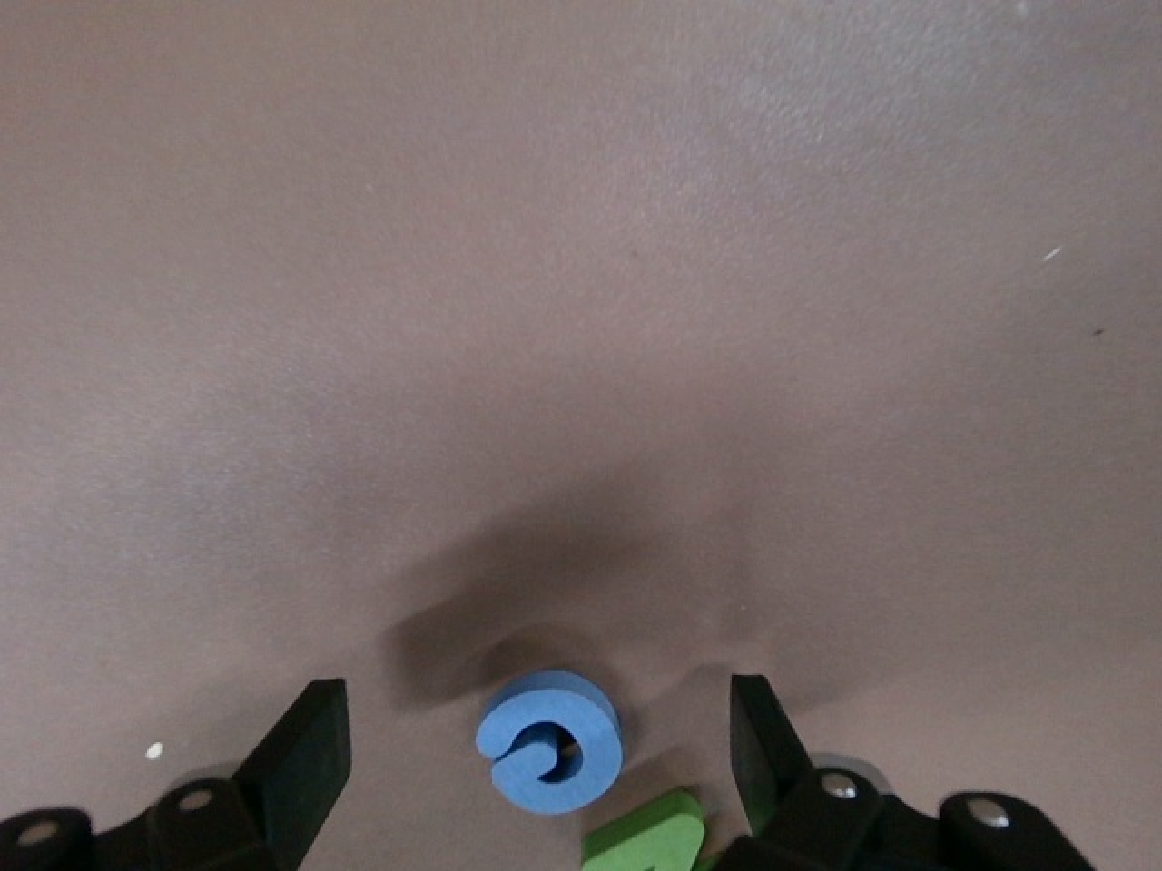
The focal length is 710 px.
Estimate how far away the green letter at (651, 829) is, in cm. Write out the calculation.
True span ≈ 2.6 cm
Edge pixels: (600, 829), (707, 829)
Span in the image = 707 − 600 = 107 px
Depth = focal length × true span ÷ span in the image = 710 × 2.6 ÷ 107 = 17.3 cm
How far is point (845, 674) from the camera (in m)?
0.157
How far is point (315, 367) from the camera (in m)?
0.149
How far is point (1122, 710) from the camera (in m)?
0.156
